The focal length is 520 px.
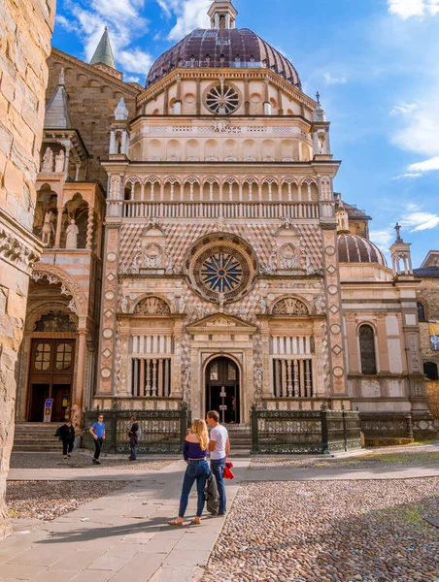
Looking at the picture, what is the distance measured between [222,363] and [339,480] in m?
15.1

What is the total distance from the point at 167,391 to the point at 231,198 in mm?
11098

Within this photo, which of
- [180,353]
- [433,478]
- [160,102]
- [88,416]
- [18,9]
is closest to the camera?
[18,9]

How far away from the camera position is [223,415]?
26.8 m

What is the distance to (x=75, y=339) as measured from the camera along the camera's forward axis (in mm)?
29062

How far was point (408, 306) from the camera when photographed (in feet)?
106

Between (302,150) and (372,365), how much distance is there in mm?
13771

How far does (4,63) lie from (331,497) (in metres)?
9.47

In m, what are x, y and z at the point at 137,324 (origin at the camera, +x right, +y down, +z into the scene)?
(-4.26, 1.74, 26.88)

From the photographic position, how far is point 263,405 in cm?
2562

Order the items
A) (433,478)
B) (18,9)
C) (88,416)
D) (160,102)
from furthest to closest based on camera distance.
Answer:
(160,102)
(88,416)
(433,478)
(18,9)

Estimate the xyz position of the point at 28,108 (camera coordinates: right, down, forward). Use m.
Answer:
(-2.94, -2.82, 7.97)

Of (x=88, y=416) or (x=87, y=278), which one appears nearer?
(x=88, y=416)

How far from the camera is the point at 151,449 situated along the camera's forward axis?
1980cm

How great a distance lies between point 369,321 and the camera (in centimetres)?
3222

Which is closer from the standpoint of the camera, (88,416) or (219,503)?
(219,503)

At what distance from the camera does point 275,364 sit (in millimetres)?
26594

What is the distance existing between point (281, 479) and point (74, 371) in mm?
18672

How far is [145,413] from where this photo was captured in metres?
20.3

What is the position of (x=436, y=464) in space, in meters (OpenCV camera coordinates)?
(6.75, 5.39, 16.08)

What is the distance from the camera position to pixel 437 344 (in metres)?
43.9

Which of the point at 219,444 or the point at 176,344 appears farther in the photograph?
the point at 176,344

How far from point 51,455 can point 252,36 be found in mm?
30821
